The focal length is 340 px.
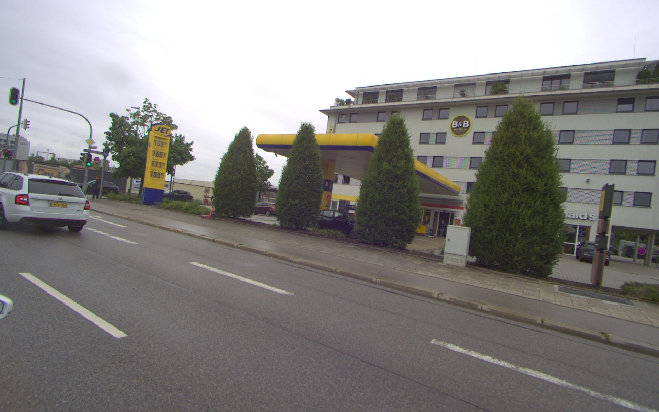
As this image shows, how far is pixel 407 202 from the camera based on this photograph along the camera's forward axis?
14.3 m

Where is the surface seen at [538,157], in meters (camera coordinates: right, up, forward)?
(7.15, 1.93, 11.70)

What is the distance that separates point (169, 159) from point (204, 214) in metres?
11.7

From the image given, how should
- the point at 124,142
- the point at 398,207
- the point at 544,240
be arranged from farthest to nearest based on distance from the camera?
1. the point at 124,142
2. the point at 398,207
3. the point at 544,240

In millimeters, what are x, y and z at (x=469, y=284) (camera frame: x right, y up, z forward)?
(3802, -1827, 9327)

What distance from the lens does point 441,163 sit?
42935 millimetres

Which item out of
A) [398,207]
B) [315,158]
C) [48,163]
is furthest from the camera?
[48,163]

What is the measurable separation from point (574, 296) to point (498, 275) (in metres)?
2.21

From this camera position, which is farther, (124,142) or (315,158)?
(124,142)

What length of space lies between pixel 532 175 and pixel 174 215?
57.3ft

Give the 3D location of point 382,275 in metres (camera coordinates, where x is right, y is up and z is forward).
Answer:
(1.39, -1.57, 9.08)

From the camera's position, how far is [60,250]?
7.13 m

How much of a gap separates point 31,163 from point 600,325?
4912 cm

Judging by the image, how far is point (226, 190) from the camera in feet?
64.0

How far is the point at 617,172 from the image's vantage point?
30932mm

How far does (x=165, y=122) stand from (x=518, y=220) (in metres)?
28.5

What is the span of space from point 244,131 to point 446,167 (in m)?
26.3

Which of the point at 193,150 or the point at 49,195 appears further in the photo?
the point at 193,150

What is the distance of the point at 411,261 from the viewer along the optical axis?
12047 millimetres

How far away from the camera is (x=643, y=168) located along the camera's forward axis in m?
32.9

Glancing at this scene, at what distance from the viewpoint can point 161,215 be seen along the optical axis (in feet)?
60.6

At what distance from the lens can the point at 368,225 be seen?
48.2ft

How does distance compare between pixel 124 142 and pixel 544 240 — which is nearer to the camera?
pixel 544 240
